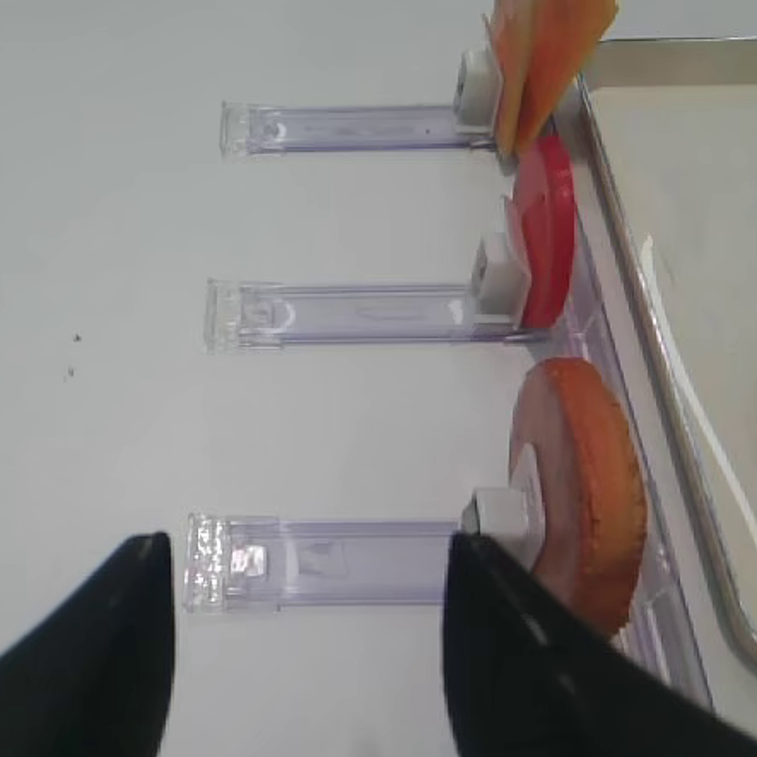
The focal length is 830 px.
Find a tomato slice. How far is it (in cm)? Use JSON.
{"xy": [545, 209], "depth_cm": 34.3}
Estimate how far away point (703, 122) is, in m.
0.478
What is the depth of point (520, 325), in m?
0.385
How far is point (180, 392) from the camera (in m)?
0.378
